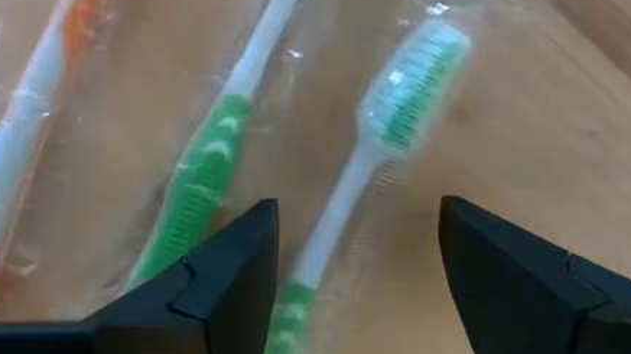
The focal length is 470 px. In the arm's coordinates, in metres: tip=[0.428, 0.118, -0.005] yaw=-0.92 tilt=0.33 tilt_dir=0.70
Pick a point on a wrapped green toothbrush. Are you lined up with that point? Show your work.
Wrapped green toothbrush: at (406, 103)
Where the gripper would land: (369, 220)
Offset right in the picture ≈ 0.008 m
Offset up in the picture ≈ 0.028 m
Picture right, in the arm's axes = (cos(yaw), sin(yaw)) = (cos(-0.92), sin(-0.92)) = (0.606, -0.796)
Picture up, in the arm's axes = (-sin(yaw), cos(yaw)) = (0.796, 0.606)
Move = offset right × picture right + offset up × picture up = 0.008 × (0.606, -0.796) + 0.028 × (0.796, 0.606) = (0.027, 0.011) m
Goal = tip + move = (0.428, 0.118) + (0.027, 0.011) = (0.455, 0.129) m
Length of the move = √(0.027² + 0.011²) = 0.029 m
Lined up (within 0.02 m)? 0.029 ≥ 0.02, so no
